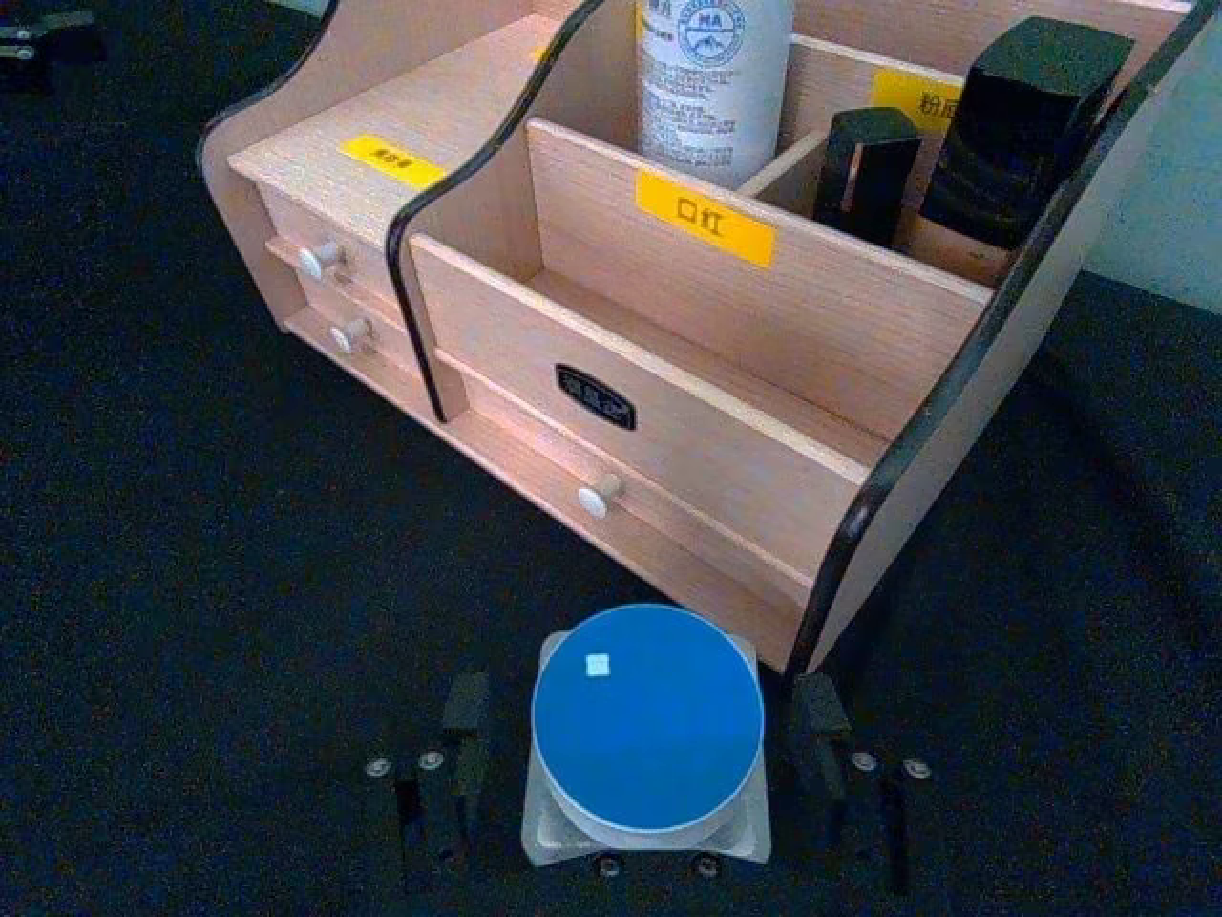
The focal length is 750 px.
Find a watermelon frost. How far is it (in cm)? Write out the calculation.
Pixel: (648, 717)
Edge pixels: (531, 736), (764, 732)
Apparent size = √((764 - 531)² + (736 - 732)²) = 233 px
Actual size ≈ 5.2 cm
Depth = focal length × actual size / apparent size = 750 × 5.2 / 233 = 16.7 cm
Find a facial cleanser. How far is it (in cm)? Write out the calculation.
Pixel: (707, 86)
Edge pixels: (640, 93), (783, 93)
Apparent size = 783 - 640 = 143 px
Actual size ≈ 4.3 cm
Depth = focal length × actual size / apparent size = 750 × 4.3 / 143 = 22.6 cm
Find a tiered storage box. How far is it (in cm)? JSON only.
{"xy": [650, 402], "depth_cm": 20.3}
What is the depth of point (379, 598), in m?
0.260
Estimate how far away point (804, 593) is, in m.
0.212
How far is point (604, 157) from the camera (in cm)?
23.7
